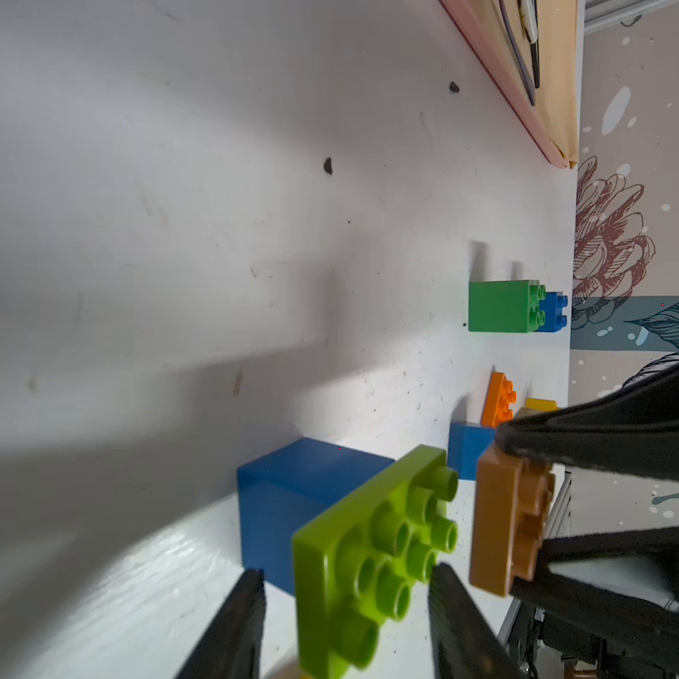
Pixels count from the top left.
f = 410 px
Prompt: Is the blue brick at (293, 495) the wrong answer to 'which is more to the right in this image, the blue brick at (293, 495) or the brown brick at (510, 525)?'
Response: yes

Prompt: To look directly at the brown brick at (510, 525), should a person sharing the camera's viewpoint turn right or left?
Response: right

